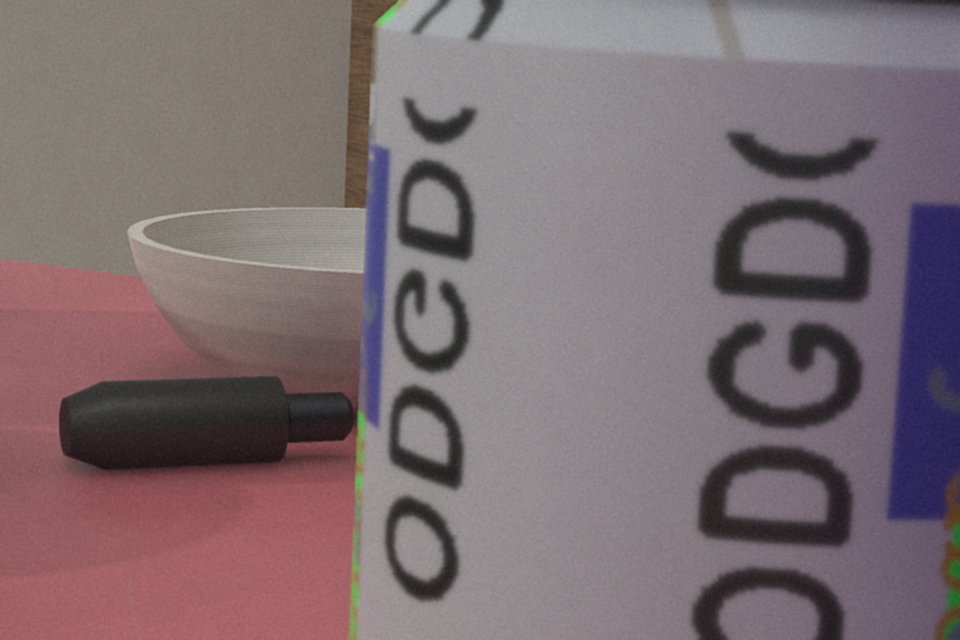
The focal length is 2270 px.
- Quick one: depth of the plug at x=196, y=421? (Unit: inches) No need to be exact. Just the number.
= 16
- For my depth test, please say which of the spot at x=556, y=54 and the spot at x=357, y=565 is the farther object.
= spot at x=357, y=565
- Has the spot at x=841, y=297 got more than 5 in of space between it and the camera? True or false?
= True.
- Please tell me whether the spot at x=56, y=257 or the spot at x=729, y=106 is farther from the camera.
= spot at x=56, y=257
- Between the spot at x=723, y=589 and the plug at x=196, y=421, what's the distance? (Unit: inches) No need to be exact. Just the number.
= 9
- The spot at x=723, y=589 is how far from the camera? (Unit: inches) No need to be exact. Just the number.
= 8
